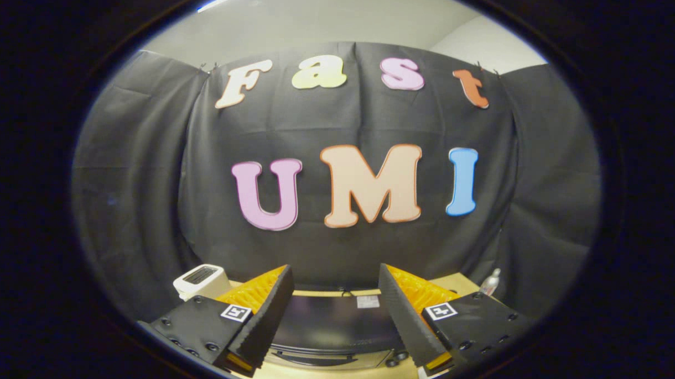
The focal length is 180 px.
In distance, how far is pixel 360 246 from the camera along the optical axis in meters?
0.636

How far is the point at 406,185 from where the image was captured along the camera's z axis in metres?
0.613

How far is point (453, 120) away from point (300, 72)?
70.8cm

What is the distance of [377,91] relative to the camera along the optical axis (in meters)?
0.610

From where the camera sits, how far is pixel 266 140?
0.638 metres

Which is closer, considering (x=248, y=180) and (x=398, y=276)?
(x=398, y=276)

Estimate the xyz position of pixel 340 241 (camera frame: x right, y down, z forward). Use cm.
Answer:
(1.1, 21.8, 63.6)

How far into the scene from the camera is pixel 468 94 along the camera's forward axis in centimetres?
59.3

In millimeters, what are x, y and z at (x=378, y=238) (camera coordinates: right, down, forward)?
(149, 206, 633)

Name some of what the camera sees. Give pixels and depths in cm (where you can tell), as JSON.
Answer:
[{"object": "table", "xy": [452, 282], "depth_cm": 57.8}, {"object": "small bottle", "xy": [491, 281]}, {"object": "toaster oven", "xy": [337, 327]}, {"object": "pale toaster", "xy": [200, 279], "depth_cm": 41.5}]

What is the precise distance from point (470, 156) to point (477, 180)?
125 mm

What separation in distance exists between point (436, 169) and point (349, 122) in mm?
381

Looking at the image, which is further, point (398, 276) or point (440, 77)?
point (440, 77)

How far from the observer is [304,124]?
62.6cm

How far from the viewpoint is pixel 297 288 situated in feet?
2.157

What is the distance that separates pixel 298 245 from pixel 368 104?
0.667 metres

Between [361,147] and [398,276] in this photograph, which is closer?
[398,276]

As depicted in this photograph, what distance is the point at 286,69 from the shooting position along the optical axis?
0.641 m
